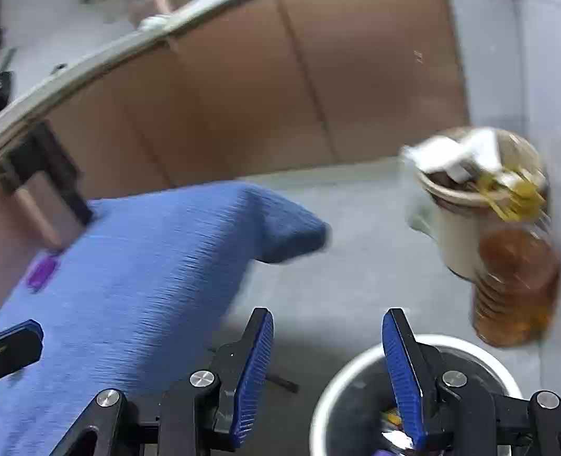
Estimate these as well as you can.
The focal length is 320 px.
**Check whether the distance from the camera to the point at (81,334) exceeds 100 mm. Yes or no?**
Yes.

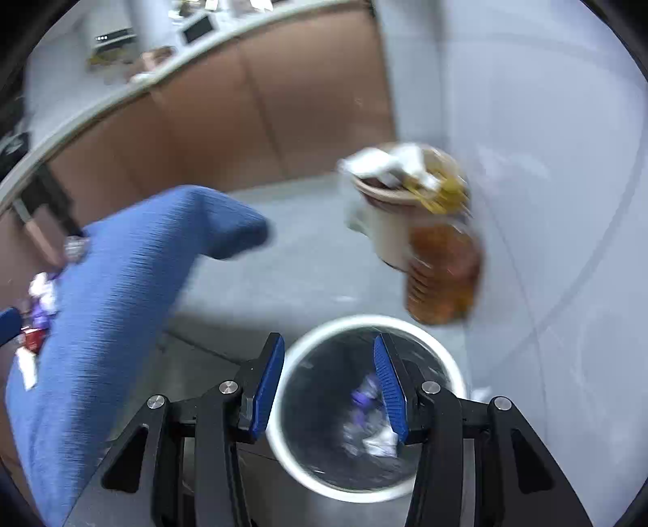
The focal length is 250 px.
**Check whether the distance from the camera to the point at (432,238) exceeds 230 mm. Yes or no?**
Yes.

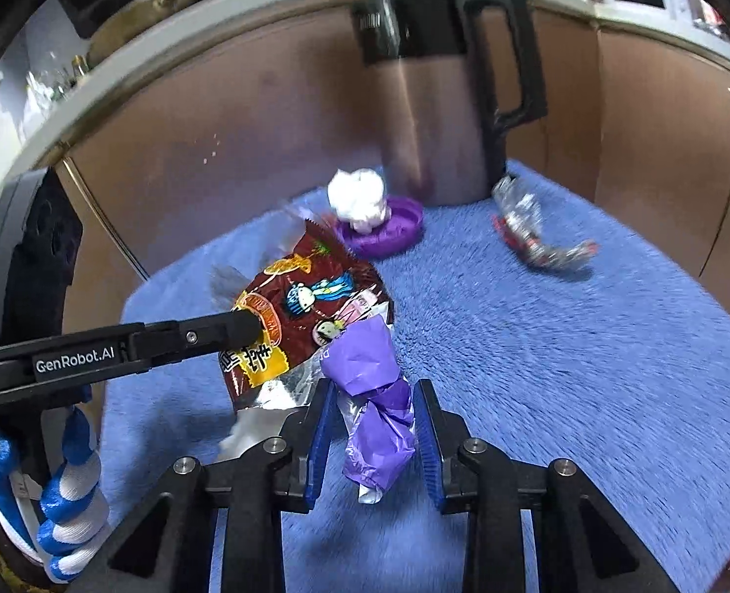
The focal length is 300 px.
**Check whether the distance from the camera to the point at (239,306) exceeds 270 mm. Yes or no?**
No.

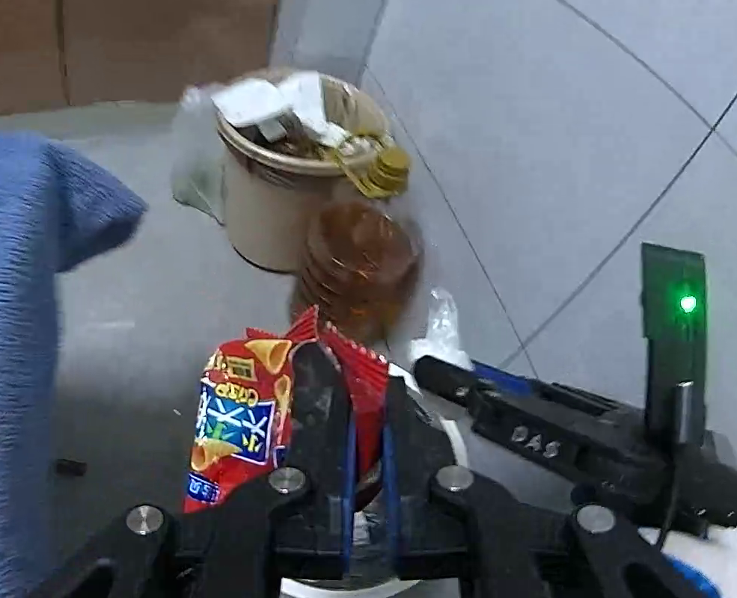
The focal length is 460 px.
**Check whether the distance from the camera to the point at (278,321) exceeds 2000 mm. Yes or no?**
No.

